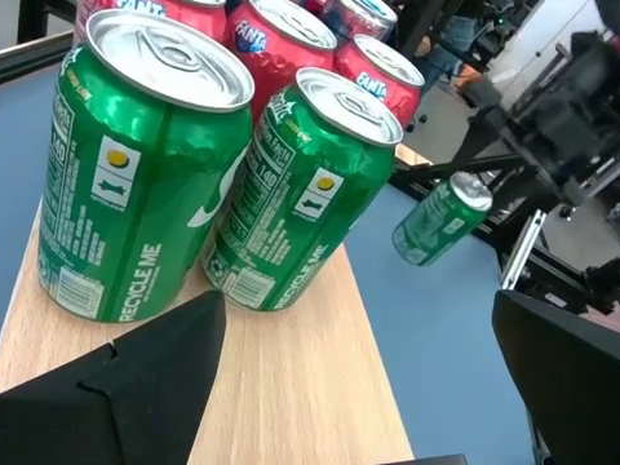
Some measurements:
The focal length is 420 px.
Estimate the distance between the camera and the spot at pixel (354, 247).
1) 24.1 inches
2) 16.7 inches

1

the depth at the spot at pixel (213, 265)?
1) 2.1 inches
2) 19.9 inches
3) 9.3 inches
4) 4.4 inches

3

How much distance separates the camera from the spot at pixel (320, 349)?
1) 2.6 inches
2) 22.6 inches
3) 11.0 inches
4) 5.4 inches

3

